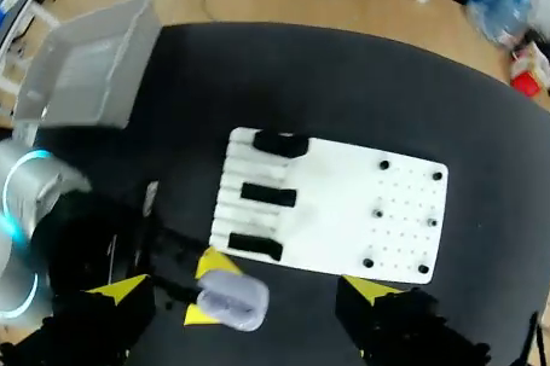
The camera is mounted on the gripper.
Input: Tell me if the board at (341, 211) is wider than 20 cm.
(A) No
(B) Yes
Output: A
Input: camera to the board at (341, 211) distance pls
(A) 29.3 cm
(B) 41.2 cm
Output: A
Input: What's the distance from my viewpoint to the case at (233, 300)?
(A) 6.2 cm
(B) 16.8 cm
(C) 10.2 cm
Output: B
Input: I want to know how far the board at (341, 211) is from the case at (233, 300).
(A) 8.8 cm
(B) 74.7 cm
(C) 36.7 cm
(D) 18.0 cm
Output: D
